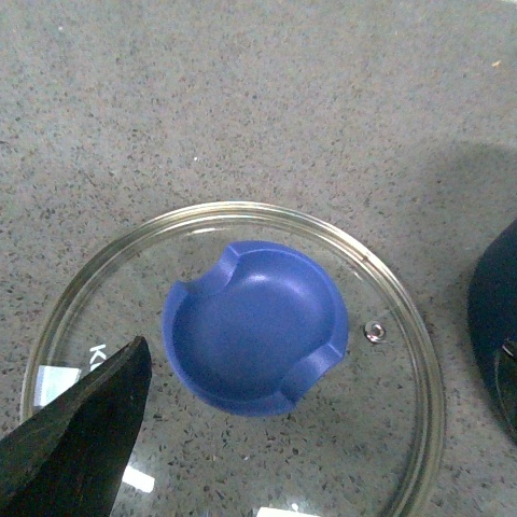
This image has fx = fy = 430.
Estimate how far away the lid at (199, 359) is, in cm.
18.4
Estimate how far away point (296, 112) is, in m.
0.280
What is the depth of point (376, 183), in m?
0.255
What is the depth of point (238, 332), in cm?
14.3
